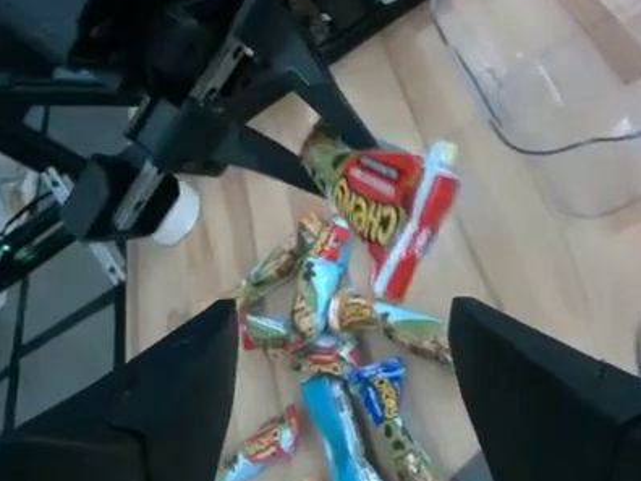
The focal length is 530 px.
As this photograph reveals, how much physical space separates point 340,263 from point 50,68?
0.364 metres

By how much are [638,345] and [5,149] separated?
0.605 metres

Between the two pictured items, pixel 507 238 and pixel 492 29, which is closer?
pixel 507 238

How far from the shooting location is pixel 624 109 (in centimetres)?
36.8

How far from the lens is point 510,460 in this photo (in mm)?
83

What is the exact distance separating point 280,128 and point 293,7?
36.8cm

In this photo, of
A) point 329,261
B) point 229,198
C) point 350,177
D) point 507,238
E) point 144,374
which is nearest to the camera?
point 144,374

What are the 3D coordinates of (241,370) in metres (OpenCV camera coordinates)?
(-0.070, 0.114, 0.464)

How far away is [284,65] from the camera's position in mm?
196

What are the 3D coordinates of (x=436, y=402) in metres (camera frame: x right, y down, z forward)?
(0.078, 0.110, 0.360)

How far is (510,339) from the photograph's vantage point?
8.4 centimetres

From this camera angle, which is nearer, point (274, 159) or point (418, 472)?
point (274, 159)

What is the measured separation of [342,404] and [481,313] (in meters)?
0.301

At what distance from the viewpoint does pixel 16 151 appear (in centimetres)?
56.6

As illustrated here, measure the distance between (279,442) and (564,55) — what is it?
366mm

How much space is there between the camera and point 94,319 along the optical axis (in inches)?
81.63

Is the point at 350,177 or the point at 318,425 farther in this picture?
the point at 318,425

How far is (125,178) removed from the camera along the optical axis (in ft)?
0.706

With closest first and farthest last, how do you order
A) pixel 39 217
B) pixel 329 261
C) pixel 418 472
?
pixel 418 472
pixel 329 261
pixel 39 217

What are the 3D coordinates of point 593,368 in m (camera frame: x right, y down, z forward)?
(0.038, 0.018, 0.074)

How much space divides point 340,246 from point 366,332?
0.241 feet

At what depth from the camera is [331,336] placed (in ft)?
1.332

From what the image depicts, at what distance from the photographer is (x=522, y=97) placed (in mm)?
416
